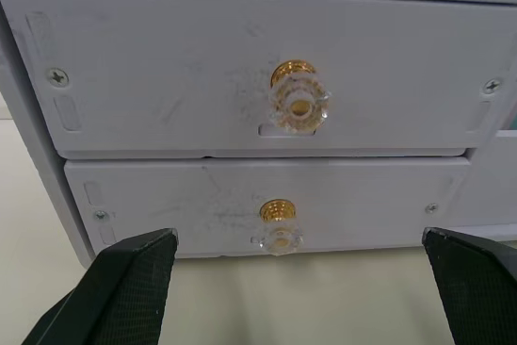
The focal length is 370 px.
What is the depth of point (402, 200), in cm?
14.1
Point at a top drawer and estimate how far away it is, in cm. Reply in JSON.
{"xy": [169, 66], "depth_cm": 9.7}
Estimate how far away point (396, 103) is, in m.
0.112
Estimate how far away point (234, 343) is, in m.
0.138
